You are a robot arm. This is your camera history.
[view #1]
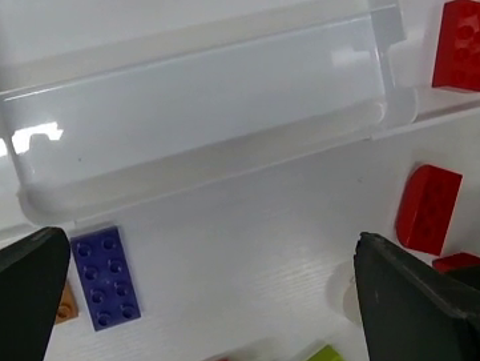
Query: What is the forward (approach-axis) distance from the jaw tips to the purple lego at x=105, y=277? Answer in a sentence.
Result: The approach depth from the fingertips to the purple lego at x=105, y=277 is about 0.086 meters.
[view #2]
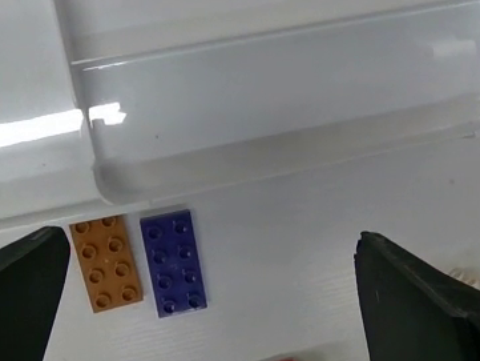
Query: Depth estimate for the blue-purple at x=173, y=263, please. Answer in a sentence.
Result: The distance between the camera and the blue-purple at x=173, y=263 comes out to 0.326 meters.
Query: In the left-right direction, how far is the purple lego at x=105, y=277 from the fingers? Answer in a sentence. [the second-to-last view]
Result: The lateral offset of the purple lego at x=105, y=277 from the gripper fingertips is 0.073 meters to the left.
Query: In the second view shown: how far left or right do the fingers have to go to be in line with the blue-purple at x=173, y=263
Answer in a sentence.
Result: Relative to the jaws, the side-to-side position of the blue-purple at x=173, y=263 is 0.027 meters to the left.
